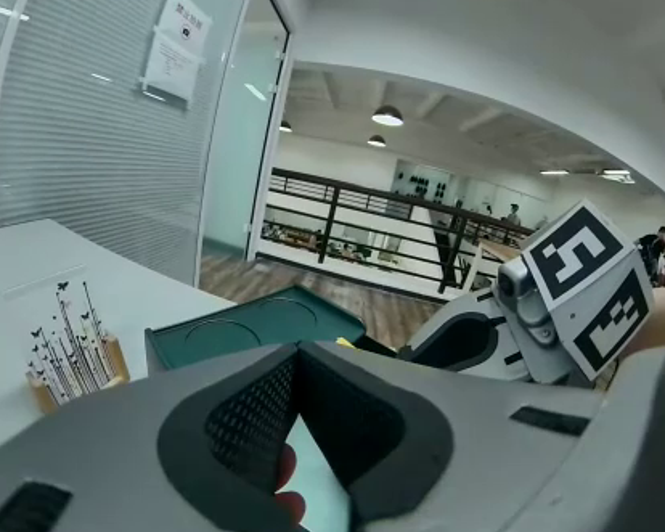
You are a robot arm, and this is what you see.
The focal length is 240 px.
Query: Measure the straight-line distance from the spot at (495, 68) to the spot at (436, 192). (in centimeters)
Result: About 216.3 cm, straight-line.
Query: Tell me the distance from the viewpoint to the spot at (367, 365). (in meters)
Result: Its depth is about 0.089 m.
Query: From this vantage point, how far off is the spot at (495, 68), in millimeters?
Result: The camera is 1736 mm from the spot at (495, 68).
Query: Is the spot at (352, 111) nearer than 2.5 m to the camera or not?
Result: no
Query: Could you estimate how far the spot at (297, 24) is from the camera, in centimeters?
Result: It's roughly 162.8 cm from the lens.
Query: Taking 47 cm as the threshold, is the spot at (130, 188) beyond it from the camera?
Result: yes
